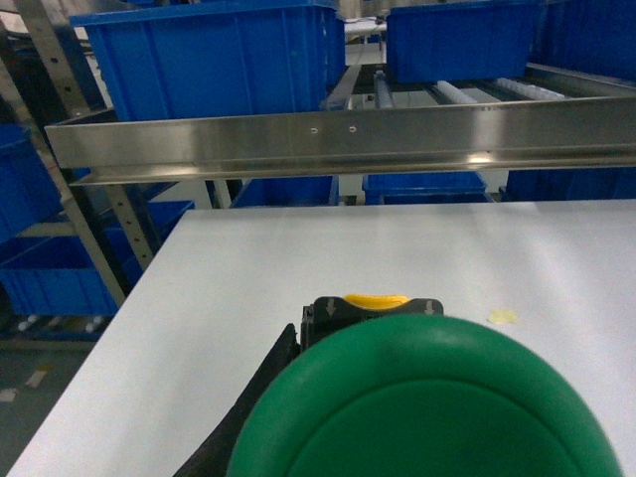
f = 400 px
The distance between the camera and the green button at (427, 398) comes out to 6.7cm.
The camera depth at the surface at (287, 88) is 56.0cm.
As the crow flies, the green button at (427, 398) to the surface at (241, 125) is 53.5cm.
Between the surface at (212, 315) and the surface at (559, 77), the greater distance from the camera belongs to the surface at (559, 77).
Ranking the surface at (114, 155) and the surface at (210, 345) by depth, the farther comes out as the surface at (114, 155).
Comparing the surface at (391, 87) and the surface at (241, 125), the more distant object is the surface at (391, 87).
